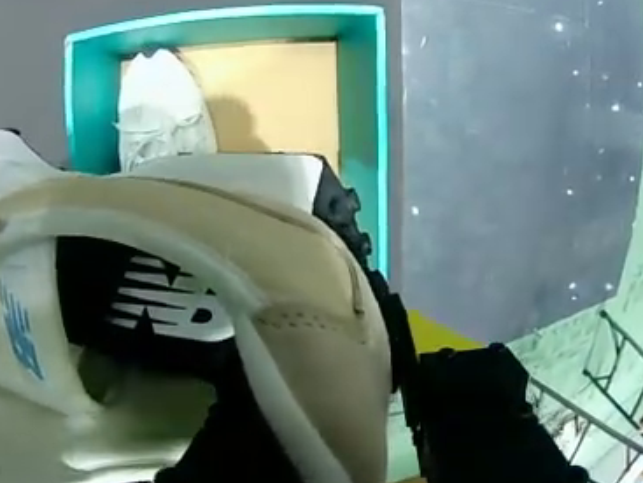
direct distance the surface at column 421, row 42–the surface at column 619, row 366 ... 3.10 meters
the surface at column 619, row 366 distance from viewpoint ... 2.32 meters
the surface at column 167, row 35 z distance from camera ... 0.31 meters
